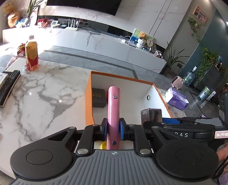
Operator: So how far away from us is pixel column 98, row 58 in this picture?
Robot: It's about 1410 millimeters away.
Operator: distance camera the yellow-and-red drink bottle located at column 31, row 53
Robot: The yellow-and-red drink bottle located at column 31, row 53 sits about 318 millimeters away.
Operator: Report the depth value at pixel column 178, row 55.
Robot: 1686 millimeters.
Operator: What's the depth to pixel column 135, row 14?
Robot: 1238 millimeters or so.
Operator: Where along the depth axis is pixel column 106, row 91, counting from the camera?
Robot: Roughly 413 millimeters.
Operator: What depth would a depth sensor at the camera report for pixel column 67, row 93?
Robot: That's 373 millimeters.
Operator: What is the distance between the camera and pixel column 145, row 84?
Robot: It's about 427 millimeters away.
